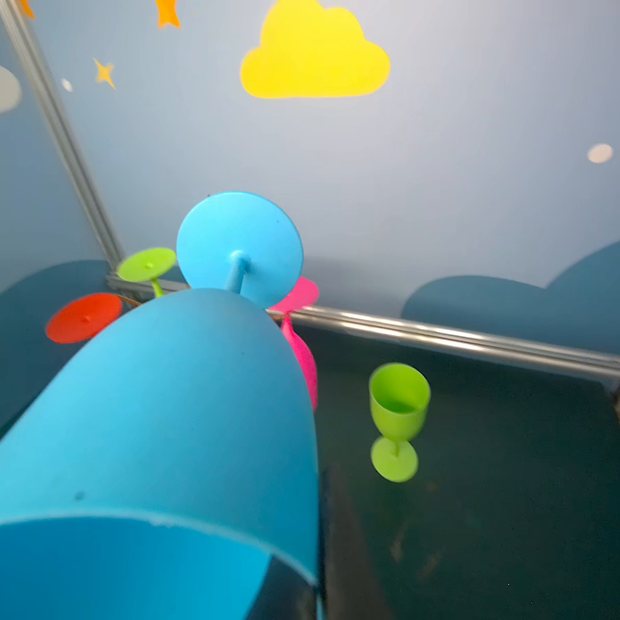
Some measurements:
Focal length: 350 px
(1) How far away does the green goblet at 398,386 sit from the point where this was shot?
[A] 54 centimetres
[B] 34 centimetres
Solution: A
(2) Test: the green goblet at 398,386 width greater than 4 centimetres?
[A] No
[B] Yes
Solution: B
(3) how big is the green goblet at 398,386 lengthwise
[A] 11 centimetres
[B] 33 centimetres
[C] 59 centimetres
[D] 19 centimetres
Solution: D
